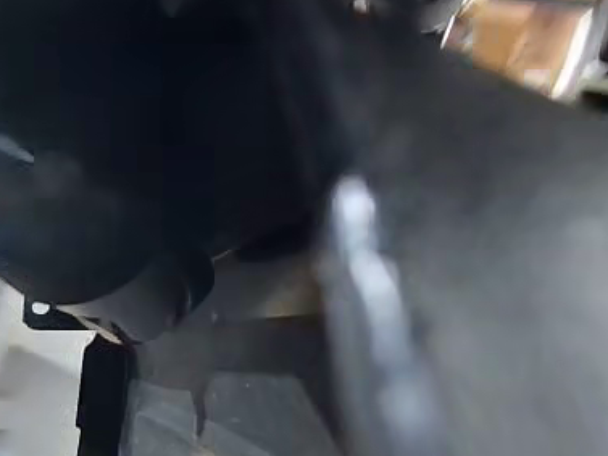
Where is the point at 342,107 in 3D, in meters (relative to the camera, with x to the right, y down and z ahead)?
(0.005, -0.016, 0.068)

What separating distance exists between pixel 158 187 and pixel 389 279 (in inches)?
1.30

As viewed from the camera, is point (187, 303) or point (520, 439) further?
point (187, 303)

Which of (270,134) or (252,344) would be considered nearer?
(270,134)

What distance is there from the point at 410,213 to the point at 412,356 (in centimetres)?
1.8

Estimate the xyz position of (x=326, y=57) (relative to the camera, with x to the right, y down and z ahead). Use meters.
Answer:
(0.003, -0.023, 0.068)

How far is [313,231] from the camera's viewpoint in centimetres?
7.4

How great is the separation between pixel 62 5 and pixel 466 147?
0.051m

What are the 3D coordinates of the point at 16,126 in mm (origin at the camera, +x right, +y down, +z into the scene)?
(-31, -11, 50)

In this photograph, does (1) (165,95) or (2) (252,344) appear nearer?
(1) (165,95)

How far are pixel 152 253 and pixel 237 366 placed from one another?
0.036m

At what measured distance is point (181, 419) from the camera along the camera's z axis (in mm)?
110

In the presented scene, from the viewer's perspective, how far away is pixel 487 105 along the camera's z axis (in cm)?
6.9

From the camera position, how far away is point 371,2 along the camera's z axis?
70 millimetres

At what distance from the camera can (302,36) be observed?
67 millimetres

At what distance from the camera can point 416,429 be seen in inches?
2.41

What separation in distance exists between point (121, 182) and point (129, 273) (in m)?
0.015

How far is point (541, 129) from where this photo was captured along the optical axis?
6.7cm

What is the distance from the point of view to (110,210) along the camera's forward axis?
0.204 ft

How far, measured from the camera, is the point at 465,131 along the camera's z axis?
2.67 inches
